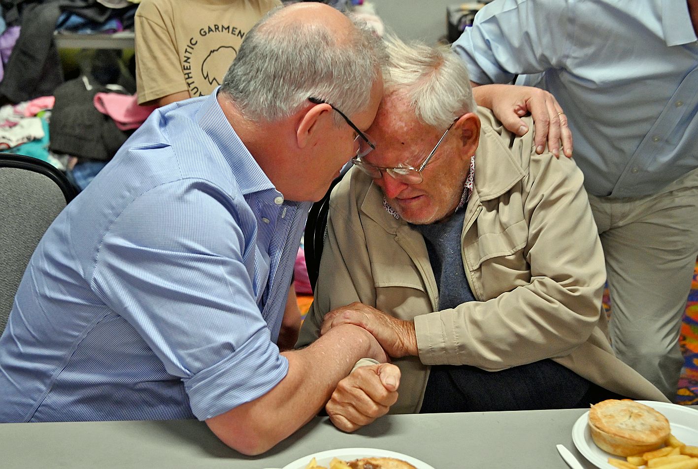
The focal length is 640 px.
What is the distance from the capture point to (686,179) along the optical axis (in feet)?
6.68

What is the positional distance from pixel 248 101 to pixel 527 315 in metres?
0.81

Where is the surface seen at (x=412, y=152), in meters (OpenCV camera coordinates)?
(0.16, -0.20, 1.57)

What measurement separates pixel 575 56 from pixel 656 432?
1.14m

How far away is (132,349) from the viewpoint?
4.14 feet

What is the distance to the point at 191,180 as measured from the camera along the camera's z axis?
1176 millimetres

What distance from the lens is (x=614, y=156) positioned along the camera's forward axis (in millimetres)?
1938

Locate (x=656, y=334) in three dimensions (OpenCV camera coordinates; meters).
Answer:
(1.02, 0.33, 2.10)

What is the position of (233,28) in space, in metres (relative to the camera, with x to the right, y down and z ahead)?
(-0.55, -0.99, 3.05)

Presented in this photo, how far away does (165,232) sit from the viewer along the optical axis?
113cm

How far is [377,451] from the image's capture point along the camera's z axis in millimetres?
1104

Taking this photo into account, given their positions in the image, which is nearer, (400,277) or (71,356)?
(71,356)

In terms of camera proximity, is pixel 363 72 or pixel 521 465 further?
pixel 363 72

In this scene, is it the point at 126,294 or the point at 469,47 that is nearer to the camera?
the point at 126,294

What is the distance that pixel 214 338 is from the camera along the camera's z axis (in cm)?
109

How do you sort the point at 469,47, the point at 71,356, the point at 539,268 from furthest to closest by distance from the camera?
the point at 469,47 → the point at 539,268 → the point at 71,356

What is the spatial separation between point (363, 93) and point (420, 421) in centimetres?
67

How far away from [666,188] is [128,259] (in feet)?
5.50

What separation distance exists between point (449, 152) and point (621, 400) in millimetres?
702

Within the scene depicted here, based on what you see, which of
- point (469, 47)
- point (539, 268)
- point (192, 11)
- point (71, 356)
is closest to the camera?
point (71, 356)

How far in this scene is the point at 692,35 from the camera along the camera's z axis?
1695 millimetres

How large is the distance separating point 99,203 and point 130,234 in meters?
0.12

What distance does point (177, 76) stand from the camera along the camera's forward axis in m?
3.01
